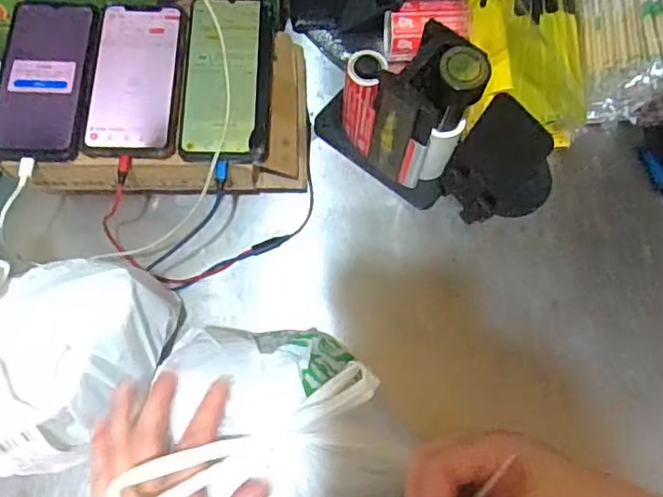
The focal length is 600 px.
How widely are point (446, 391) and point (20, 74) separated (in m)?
0.475

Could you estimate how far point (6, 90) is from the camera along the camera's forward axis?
0.524m

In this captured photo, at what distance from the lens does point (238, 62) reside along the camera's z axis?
542 millimetres

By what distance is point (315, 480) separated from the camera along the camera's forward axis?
41.2cm

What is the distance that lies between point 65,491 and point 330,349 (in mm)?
255

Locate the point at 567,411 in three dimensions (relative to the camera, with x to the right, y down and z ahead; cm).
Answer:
(21.7, 15.0, 55.5)

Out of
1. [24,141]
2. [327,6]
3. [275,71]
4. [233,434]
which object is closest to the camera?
[233,434]

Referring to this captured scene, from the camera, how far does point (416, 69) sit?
495 millimetres

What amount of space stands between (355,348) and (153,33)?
1.133ft

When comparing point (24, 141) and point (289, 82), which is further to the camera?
point (289, 82)

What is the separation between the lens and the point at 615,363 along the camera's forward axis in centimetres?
58.2

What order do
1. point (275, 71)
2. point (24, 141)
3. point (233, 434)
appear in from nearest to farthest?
point (233, 434), point (24, 141), point (275, 71)

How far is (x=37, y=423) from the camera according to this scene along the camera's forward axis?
423 millimetres

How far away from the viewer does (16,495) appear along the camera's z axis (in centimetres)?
51.4

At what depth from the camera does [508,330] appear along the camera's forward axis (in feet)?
1.894

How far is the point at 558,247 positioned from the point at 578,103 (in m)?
0.145

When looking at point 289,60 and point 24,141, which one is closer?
point 24,141

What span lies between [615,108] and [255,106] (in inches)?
14.88

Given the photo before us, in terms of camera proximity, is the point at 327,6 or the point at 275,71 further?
the point at 327,6

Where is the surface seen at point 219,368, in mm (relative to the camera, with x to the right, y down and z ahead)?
(-81, 87, 437)

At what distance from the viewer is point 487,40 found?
600 mm

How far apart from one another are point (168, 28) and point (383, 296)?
12.61 inches

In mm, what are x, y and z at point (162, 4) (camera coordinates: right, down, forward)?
(-158, -228, 565)
